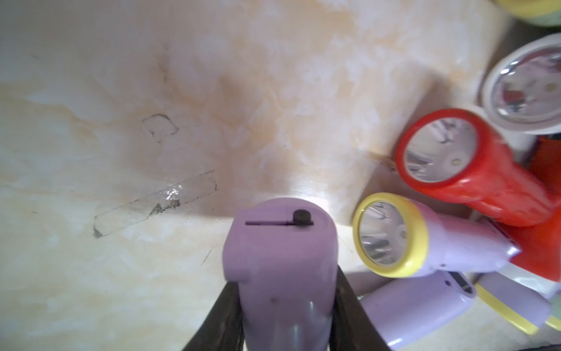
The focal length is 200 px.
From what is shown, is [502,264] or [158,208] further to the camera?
[502,264]

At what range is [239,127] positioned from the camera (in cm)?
10.3

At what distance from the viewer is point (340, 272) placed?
8.9 cm

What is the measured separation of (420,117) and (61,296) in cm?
23.9

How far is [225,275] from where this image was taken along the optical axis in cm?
6.4

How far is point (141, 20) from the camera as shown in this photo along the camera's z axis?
0.080m

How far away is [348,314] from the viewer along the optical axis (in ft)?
0.220

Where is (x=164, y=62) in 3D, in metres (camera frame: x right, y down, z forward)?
(-0.052, -0.044, 0.086)

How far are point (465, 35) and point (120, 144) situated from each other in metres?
0.195

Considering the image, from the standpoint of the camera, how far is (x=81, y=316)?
0.396 feet

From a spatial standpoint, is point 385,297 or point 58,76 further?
point 385,297

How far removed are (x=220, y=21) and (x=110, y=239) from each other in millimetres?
121

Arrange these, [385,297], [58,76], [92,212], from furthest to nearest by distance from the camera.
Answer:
[385,297] > [92,212] > [58,76]

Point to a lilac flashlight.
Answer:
(279, 243)

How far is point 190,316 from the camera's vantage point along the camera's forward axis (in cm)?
14.0

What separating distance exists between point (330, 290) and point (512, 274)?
0.610 ft

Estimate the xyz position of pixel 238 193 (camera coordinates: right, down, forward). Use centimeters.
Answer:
(-2.6, 1.4, 11.6)

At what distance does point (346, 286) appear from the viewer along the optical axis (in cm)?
8.0
